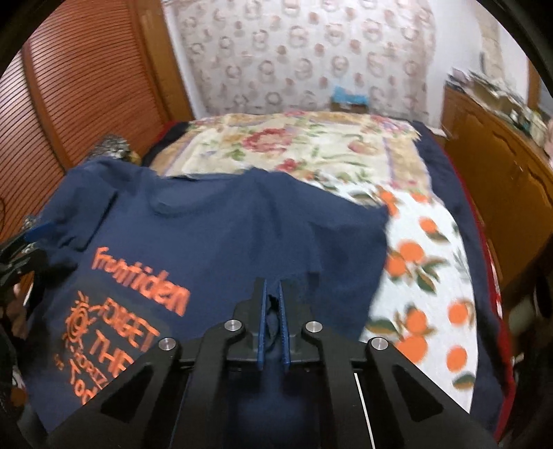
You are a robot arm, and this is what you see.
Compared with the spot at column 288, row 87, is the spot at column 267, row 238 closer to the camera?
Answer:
Yes
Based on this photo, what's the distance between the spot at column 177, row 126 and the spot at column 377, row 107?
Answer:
1.553 m
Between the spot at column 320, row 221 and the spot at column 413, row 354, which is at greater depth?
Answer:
The spot at column 320, row 221
